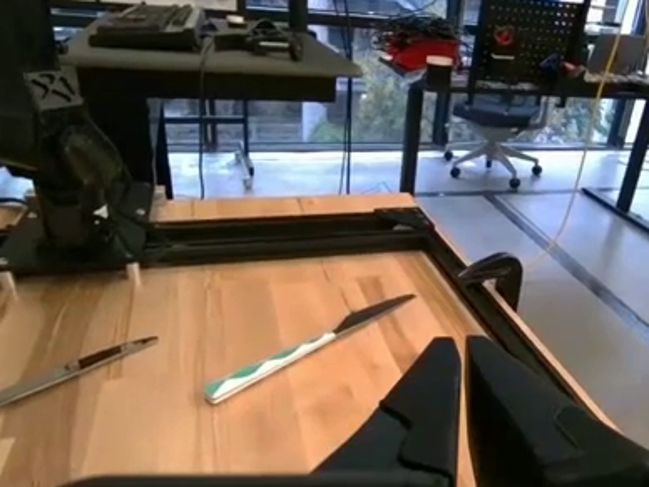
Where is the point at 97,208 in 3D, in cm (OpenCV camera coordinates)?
(-21.4, -3.3, 56.2)

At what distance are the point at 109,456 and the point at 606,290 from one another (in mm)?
2412

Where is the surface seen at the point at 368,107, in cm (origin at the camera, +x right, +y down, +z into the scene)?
(29.1, -84.9, 344.7)

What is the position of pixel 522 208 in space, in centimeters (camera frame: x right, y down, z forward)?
(119.8, -21.4, 315.2)

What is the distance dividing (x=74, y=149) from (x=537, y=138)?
3.995m

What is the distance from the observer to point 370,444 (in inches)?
2.47

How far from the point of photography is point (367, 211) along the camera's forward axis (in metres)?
0.722

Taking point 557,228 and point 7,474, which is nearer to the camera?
point 7,474

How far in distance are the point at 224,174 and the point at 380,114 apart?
1061 mm

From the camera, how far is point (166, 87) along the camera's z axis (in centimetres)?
87.9

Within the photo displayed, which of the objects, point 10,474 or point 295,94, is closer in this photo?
point 10,474

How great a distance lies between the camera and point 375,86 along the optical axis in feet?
11.101

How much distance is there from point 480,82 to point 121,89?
167.7 cm

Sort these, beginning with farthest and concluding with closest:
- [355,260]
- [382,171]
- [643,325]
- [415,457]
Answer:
[382,171]
[643,325]
[355,260]
[415,457]

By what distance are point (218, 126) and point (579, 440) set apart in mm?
3494

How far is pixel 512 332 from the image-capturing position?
0.464 metres

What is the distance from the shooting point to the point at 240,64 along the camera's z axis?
2.918ft

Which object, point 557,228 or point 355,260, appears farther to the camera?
point 557,228

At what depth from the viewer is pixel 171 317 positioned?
0.509 m

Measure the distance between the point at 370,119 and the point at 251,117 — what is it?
2.427 ft

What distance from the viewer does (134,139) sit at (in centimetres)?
91.9

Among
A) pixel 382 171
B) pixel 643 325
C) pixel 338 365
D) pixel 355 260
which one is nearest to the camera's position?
pixel 338 365

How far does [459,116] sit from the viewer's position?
339.6 cm
